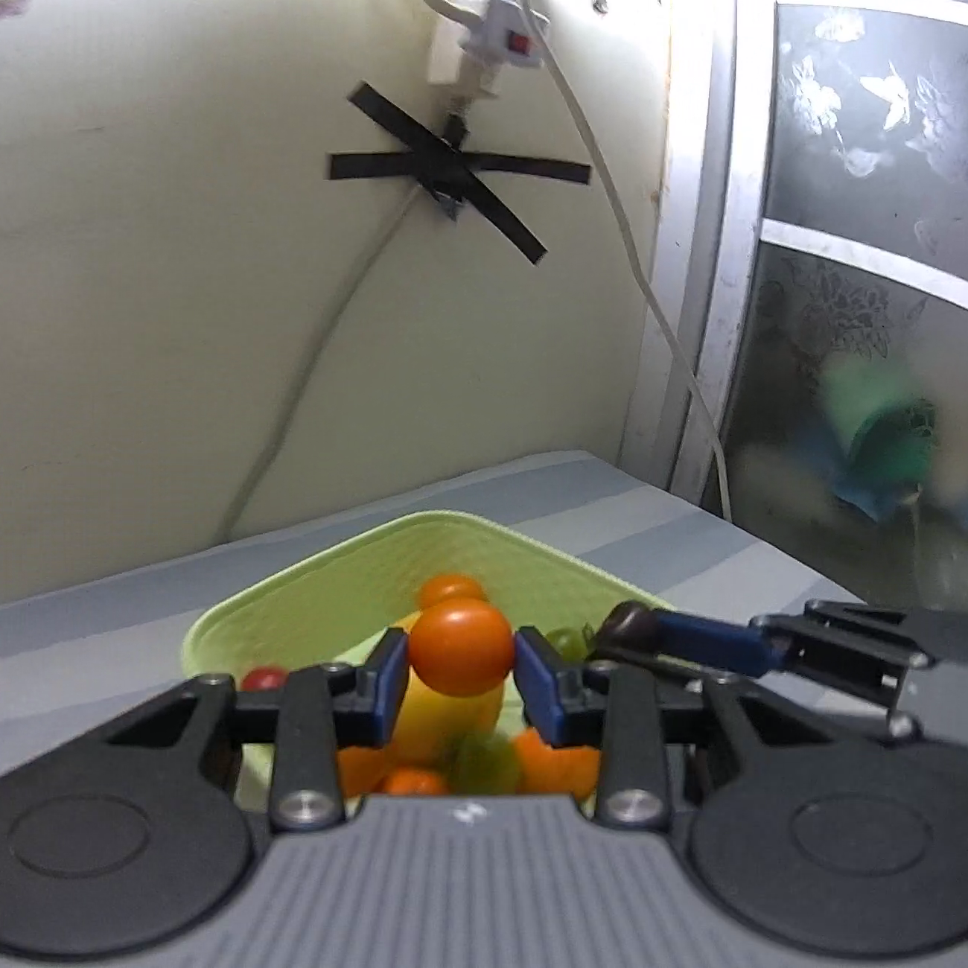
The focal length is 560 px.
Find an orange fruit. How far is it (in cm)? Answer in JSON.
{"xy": [408, 781], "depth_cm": 16.6}
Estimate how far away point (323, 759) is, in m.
0.072
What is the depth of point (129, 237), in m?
0.246
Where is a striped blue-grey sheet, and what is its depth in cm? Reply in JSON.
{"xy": [106, 646], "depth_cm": 25.8}
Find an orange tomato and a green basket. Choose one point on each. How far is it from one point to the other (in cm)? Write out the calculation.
Orange tomato: at (462, 643), depth ≈ 13.4 cm
Green basket: at (325, 610), depth ≈ 26.1 cm
Offset in the image plane ≈ 7.0 cm
Depth offset = 26.1 - 13.4 = 12.7 cm
Straight-line distance = sqrt(offset in the image plane^2 + depth offset^2) = sqrt(7.0^2 + 12.7^2) = 14.5 cm
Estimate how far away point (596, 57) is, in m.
0.345
